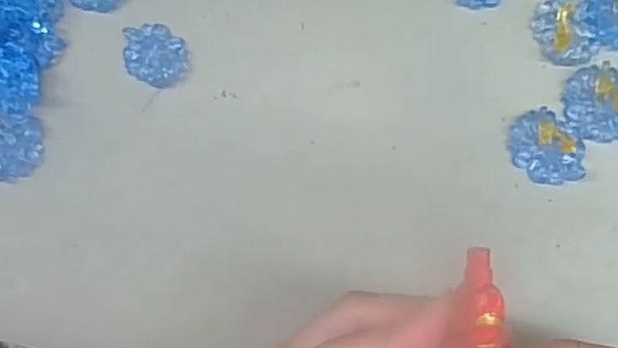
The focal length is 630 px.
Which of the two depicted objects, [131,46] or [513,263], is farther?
[131,46]

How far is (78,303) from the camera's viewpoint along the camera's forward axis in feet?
1.059

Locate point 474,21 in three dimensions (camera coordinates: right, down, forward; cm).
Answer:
(8.3, -7.6, 32.0)

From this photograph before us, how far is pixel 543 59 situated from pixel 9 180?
0.283 meters

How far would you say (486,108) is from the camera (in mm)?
314

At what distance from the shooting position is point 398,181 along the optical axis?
1.033 feet

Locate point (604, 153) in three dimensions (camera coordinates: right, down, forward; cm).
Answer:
(13.9, -0.9, 30.0)

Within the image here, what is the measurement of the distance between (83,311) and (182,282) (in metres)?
0.055

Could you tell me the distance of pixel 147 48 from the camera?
13.20 inches

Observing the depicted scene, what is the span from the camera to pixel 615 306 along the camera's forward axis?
0.289 metres

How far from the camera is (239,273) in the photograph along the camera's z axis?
1.042 feet

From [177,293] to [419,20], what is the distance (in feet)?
0.613

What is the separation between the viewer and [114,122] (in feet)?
1.091

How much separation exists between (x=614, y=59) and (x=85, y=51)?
27.0 centimetres

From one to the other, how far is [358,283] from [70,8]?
0.215 metres

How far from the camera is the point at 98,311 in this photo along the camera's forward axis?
322 mm

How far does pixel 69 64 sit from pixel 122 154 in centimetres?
5.9

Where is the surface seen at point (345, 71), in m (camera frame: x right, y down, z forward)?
(0.019, -0.052, 0.325)

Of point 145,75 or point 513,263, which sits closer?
point 513,263

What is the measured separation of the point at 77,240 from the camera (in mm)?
329
